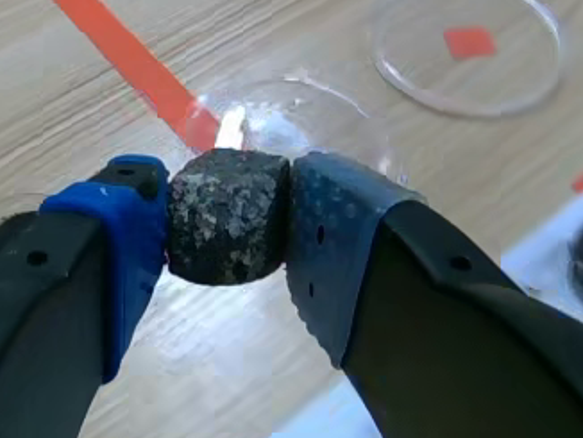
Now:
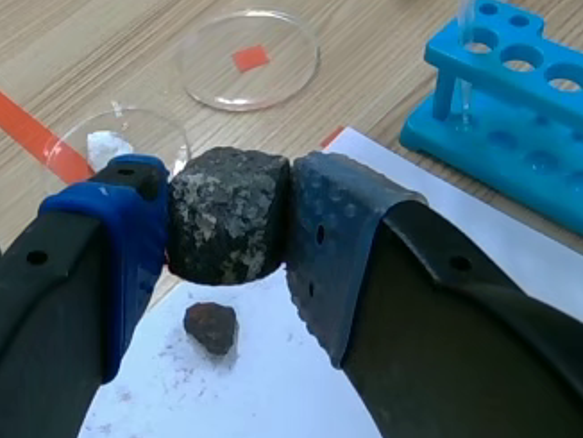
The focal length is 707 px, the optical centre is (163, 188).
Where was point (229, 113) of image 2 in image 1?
[440, 114]
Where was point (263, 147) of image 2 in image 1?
[491, 174]
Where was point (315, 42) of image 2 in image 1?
[559, 35]
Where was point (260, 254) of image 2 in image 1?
moved
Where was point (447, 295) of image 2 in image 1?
on the gripper
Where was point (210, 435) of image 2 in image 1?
out of view
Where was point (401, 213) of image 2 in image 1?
on the gripper
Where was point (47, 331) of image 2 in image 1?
on the gripper
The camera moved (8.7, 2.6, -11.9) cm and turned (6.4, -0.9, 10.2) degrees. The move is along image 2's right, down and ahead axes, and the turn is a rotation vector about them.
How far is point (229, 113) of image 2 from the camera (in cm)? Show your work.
Same point in image 1: (440, 114)
Lens distortion: small
With the camera's turn undone = (440, 114) rotated by (-6.4, 0.9, -10.2) degrees = (440, 144)
Disparity in x = 440 - 229 = 211 px
Pixels from centre = 440 - 163 = 277 px
Depth = (focal length * move right - pixels from centre * move ahead) / disparity = (707 * 8.7 - 277 * (-11.9)) / 211 = (6150.9 - (-3296.3)) / 211 = 9447.2 / 211 = 44.8 cm
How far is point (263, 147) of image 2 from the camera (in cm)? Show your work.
Same point in image 1: (491, 174)
Lens distortion: small
With the camera's turn undone = (491, 174) rotated by (-6.4, 0.9, -10.2) degrees = (504, 194)
Disparity in x = 504 - 263 = 241 px
Pixels from centre = 504 - 163 = 341 px
Depth = (focal length * move right - pixels from centre * move ahead) / disparity = (707 * 8.7 - 341 * (-11.9)) / 241 = (6150.9 - (-4057.9)) / 241 = 10208.8 / 241 = 42.4 cm
